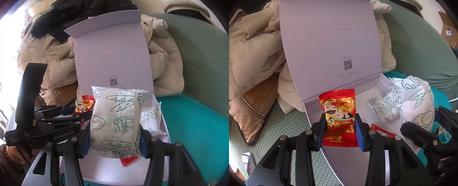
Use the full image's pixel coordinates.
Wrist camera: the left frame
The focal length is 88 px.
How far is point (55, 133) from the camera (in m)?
0.079
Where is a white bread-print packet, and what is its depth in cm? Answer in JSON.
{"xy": [116, 121], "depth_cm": 8.7}
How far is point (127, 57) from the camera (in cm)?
21.6
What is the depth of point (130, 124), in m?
0.085
